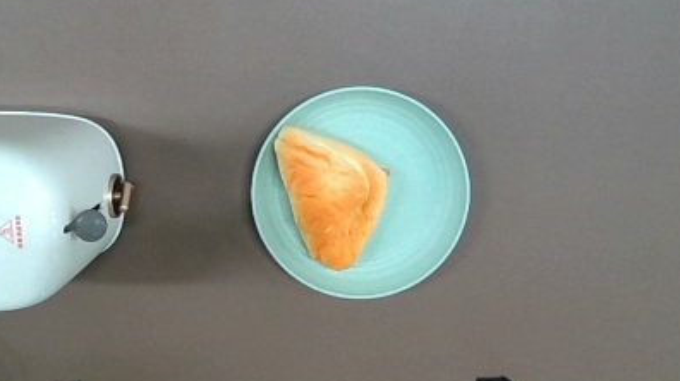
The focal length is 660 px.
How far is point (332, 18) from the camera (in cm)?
59.6
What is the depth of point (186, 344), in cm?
64.6
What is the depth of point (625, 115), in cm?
61.0
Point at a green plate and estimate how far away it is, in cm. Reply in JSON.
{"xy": [392, 127], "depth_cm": 60.3}
